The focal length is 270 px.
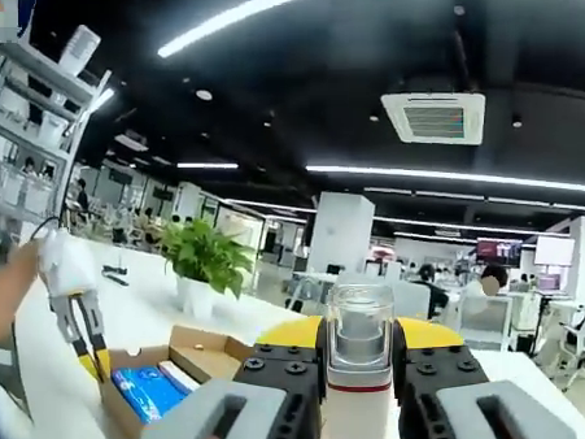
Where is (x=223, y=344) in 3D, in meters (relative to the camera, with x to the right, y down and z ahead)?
(-0.159, 0.269, 0.538)

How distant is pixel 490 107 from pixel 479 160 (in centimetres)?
108.9

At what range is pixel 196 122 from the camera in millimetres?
3996

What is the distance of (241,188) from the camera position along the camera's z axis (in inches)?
199.73

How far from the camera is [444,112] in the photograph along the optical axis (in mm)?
2035

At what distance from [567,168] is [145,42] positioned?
5508mm

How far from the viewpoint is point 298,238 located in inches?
194.78

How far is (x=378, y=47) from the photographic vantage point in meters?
1.830

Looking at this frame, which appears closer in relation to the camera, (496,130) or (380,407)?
(380,407)

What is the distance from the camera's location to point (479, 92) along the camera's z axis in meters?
1.696

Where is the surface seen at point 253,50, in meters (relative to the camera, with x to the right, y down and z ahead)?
(-0.451, -1.592, 2.256)

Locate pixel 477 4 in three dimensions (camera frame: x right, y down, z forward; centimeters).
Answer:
(115.7, -144.4, 107.6)

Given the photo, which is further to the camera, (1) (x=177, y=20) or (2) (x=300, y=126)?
(2) (x=300, y=126)

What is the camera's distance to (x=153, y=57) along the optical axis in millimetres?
2600

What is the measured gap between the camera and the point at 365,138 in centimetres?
324.1

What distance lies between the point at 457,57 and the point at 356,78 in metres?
0.973

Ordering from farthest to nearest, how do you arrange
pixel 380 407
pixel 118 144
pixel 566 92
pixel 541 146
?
pixel 118 144 → pixel 541 146 → pixel 566 92 → pixel 380 407

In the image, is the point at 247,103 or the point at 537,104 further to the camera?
the point at 247,103

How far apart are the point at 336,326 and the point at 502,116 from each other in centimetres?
295.1

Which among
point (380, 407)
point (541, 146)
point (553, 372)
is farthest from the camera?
point (541, 146)

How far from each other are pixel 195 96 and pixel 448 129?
3150mm

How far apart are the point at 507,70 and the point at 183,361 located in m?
2.614

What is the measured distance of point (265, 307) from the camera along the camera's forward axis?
4.137 feet
